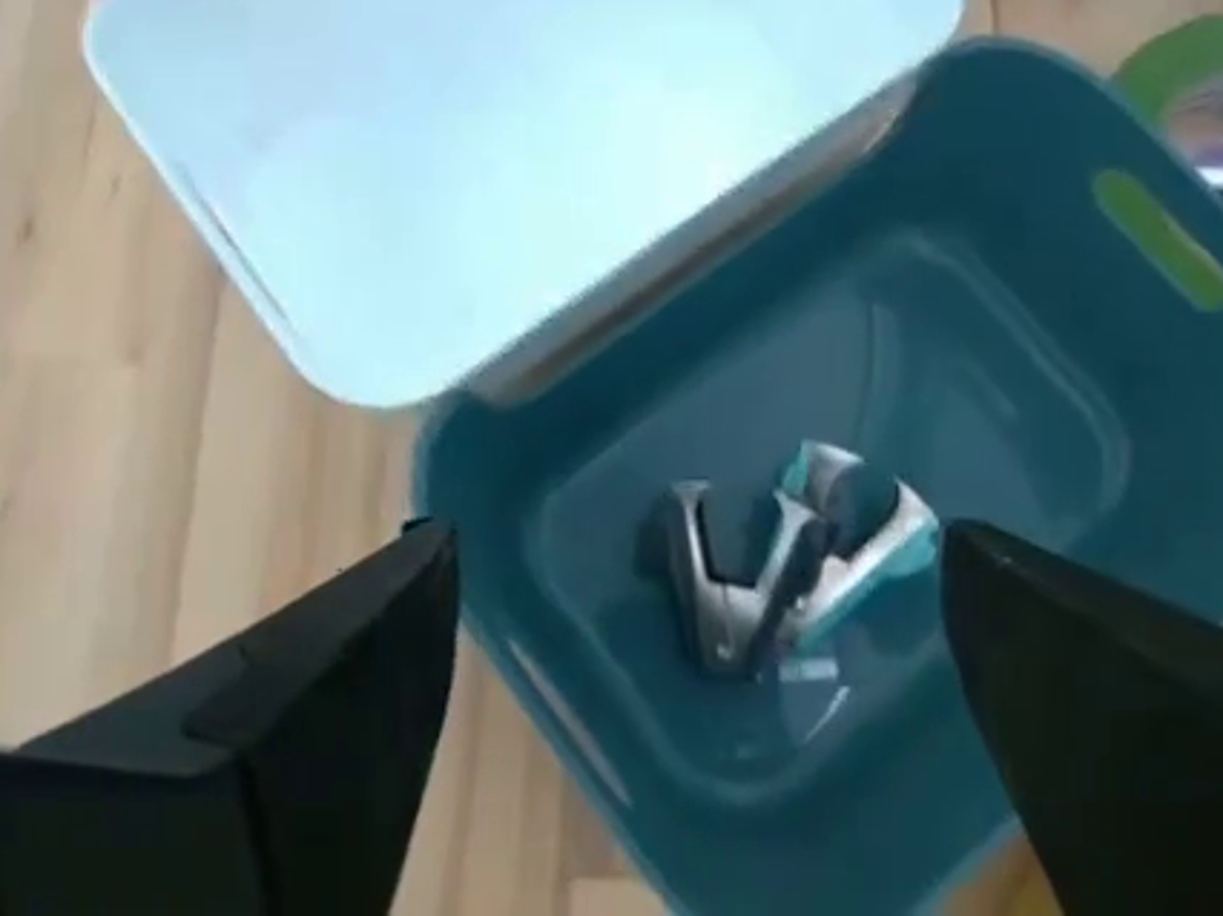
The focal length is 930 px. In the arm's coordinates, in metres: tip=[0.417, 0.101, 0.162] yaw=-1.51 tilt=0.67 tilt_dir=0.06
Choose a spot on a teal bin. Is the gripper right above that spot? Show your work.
Teal bin: pixel (1192, 429)
Where the gripper would land: (665, 655)
Error right in the picture ≈ 0.149 m
Error up in the picture ≈ 0.059 m
Picture right, in the arm's axes = (cos(yaw), sin(yaw)) = (cos(-1.51), sin(-1.51)) = (0.061, -0.998)
Picture up, in the arm's axes = (-sin(yaw), cos(yaw)) = (0.998, 0.061)
Move = error right · picture right + error up · picture up = 0.149 · (0.061, -0.998) + 0.059 · (0.998, 0.061) = (0.068, -0.145) m
Goal = tip + move = (0.417, 0.101) + (0.068, -0.145) = (0.485, -0.044) m
Distance to move = √(0.068² + (-0.145)²) = 0.160 m
Lined up (within 0.02 m)? 0.160 ≥ 0.02, so no
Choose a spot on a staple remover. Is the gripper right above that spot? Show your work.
Staple remover: pixel (785, 567)
Where the gripper would land: (665, 655)
Error right in the picture ≈ 0.031 m
Error up in the picture ≈ 0.022 m
Picture right, in the arm's axes = (cos(yaw), sin(yaw)) = (cos(-1.51), sin(-1.51)) = (0.061, -0.998)
Picture up, in the arm's axes = (-sin(yaw), cos(yaw)) = (0.998, 0.061)
Move = error right · picture right + error up · picture up = 0.031 · (0.061, -0.998) + 0.022 · (0.998, 0.061) = (0.024, -0.030) m
Goal = tip + move = (0.417, 0.101) + (0.024, -0.030) = (0.441, 0.071) m
Distance to move = √(0.024² + (-0.030)²) = 0.038 m
Lined up (within 0.02 m)? 0.038 ≥ 0.02, so no
